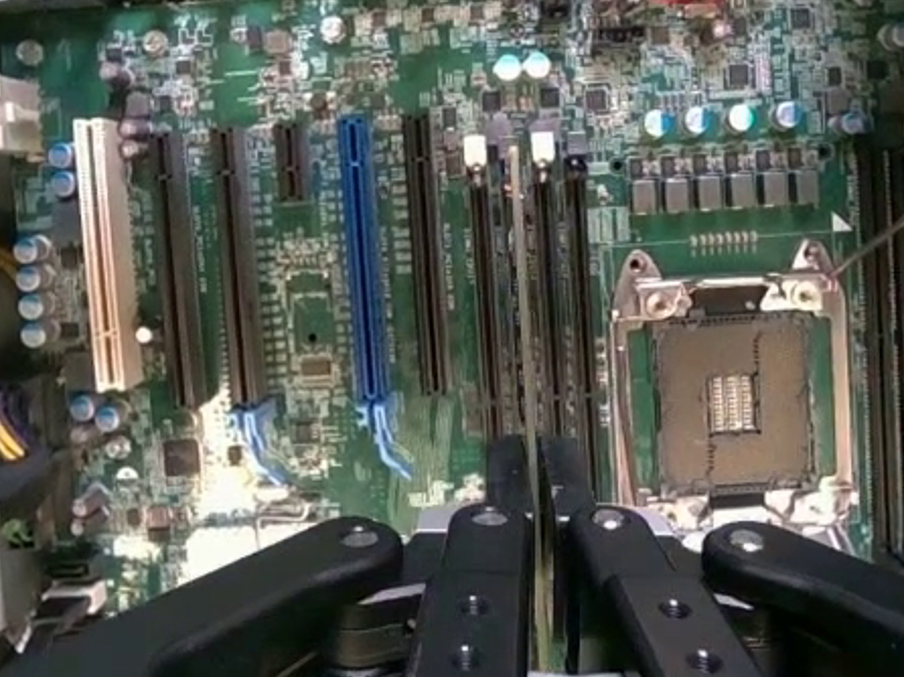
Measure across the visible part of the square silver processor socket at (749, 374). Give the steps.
True size ≈ 7.9 cm
Edges: (611, 374), (850, 374)
Apparent size = 850 - 611 = 239 px
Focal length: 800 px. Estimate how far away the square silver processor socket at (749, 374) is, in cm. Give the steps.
Depth = focal length × true size / apparent size = 800 × 7.9 / 239 = 26.4 cm
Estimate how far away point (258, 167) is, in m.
0.262
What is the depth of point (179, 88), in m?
0.262
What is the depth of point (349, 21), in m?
0.259
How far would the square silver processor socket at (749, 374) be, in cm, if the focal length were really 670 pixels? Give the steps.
Depth = focal length × true size / apparent size = 670 × 7.9 / 239 = 22.1 cm
